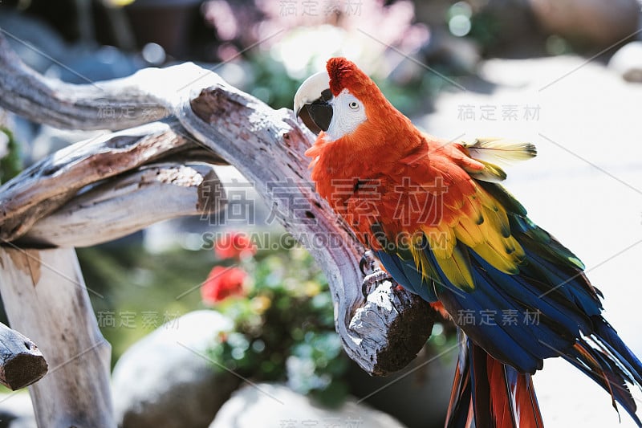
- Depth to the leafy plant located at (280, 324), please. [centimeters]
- Maybe 172.0 cm.
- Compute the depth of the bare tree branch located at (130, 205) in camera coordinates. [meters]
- I'd say 1.395 m.
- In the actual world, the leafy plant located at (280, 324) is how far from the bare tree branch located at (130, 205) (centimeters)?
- ~42.7 cm
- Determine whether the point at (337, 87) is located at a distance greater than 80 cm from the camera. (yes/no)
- Yes
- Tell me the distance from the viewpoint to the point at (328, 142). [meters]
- 1.258 m, roughly.
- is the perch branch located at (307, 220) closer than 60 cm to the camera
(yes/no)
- No
